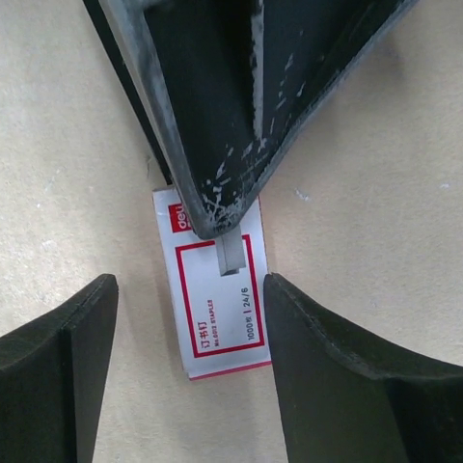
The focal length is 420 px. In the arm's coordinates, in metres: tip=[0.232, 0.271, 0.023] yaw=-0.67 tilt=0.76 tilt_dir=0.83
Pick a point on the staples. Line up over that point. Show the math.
Staples: pixel (221, 318)
Where the gripper would land: (188, 275)
Gap right in the image ≈ 0.012 m
Gap up in the image ≈ -0.017 m
Image right, in the arm's axes = (cos(yaw), sin(yaw)) = (cos(-0.67), sin(-0.67)) = (0.784, -0.621)
Image up, in the arm's axes = (-sin(yaw), cos(yaw)) = (0.621, 0.784)
Move = gap right × image right + gap up × image up = 0.012 × (0.784, -0.621) + (-0.017) × (0.621, 0.784) = (-0.001, -0.021) m
New position = tip + move = (0.232, 0.271) + (-0.001, -0.021) = (0.231, 0.250) m
Distance to move = √((-0.001)² + (-0.021)²) = 0.021 m
Lined up before the move (within 0.02 m)? 0.021 ≥ 0.02, so no
